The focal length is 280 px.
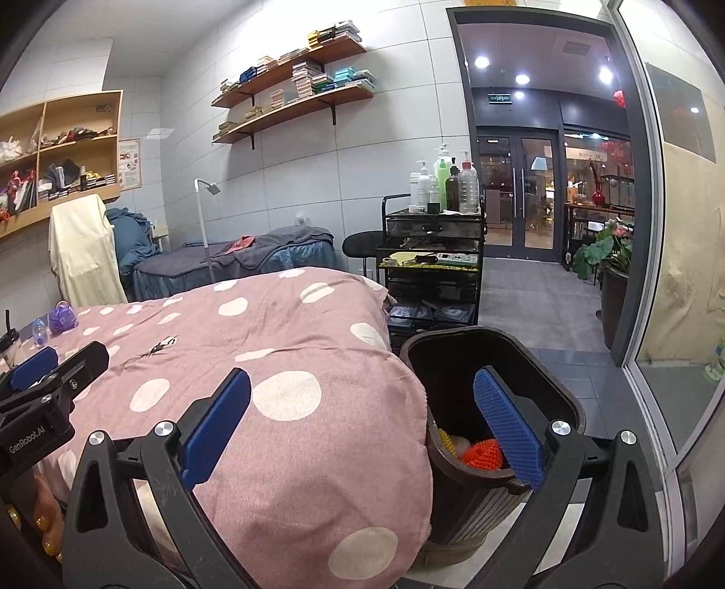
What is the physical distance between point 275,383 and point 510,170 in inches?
175.69

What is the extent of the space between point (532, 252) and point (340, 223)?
3550mm

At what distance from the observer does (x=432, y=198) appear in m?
0.944

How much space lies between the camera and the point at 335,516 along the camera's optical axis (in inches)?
6.58

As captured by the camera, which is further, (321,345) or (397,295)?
(397,295)

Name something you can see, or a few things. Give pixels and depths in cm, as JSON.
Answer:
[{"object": "trash bin", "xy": [535, 363], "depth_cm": 36.5}]

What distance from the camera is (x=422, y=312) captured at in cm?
99.4

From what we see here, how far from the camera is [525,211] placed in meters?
3.642

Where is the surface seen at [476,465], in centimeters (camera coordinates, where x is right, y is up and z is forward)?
(20.4, -31.4, 40.6)

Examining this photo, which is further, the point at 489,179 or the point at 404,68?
the point at 489,179

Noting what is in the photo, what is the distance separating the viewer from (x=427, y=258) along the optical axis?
0.811m

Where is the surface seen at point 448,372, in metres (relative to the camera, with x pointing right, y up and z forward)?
(0.158, -0.149, 0.494)

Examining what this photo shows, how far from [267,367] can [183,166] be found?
2791 mm

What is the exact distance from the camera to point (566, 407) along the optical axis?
0.278 meters

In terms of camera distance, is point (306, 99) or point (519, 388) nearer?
point (519, 388)

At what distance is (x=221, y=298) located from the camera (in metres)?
0.607

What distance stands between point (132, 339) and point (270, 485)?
0.545 m

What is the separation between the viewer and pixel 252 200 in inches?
71.95
